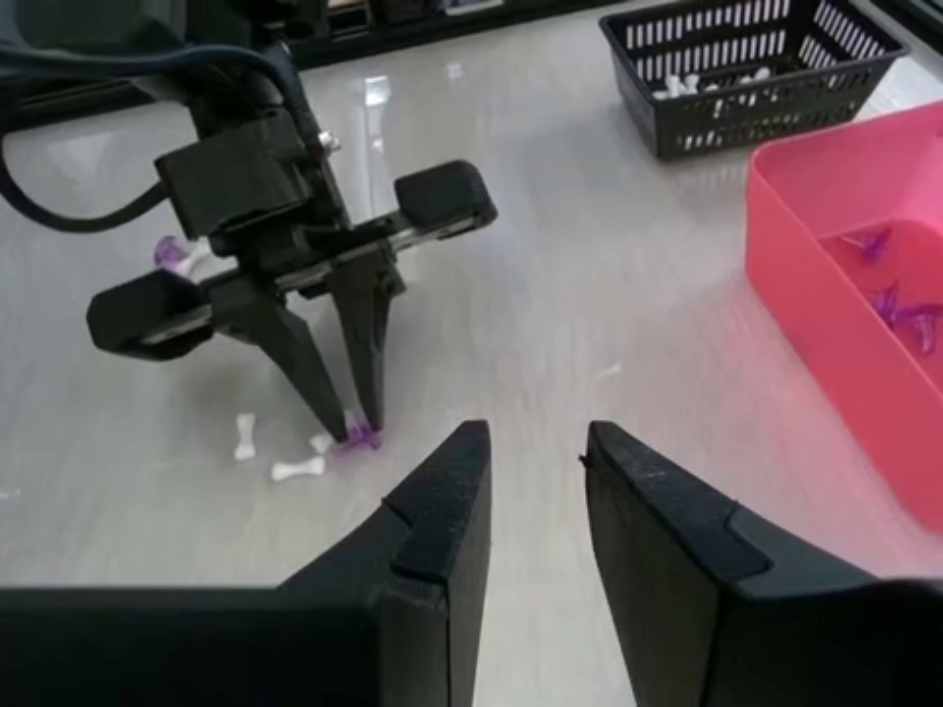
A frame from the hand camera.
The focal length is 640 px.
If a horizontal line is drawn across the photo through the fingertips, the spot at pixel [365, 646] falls below it.
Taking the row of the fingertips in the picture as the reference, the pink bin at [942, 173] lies above it.
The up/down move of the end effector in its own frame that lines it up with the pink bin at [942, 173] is 0.028 meters up.
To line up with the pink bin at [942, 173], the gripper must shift right.
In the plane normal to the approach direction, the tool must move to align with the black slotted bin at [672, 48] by 0.113 meters right and 0.098 meters up.
